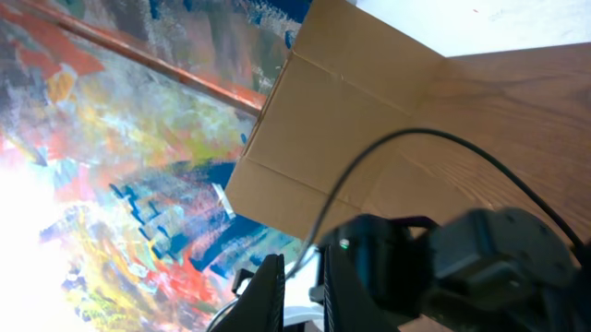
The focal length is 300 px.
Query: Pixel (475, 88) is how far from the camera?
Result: roughly 79.5 cm
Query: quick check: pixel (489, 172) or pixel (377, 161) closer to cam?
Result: pixel (489, 172)
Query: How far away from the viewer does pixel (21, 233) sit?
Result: roughly 110.6 cm
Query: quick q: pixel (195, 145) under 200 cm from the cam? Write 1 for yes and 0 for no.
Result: 1
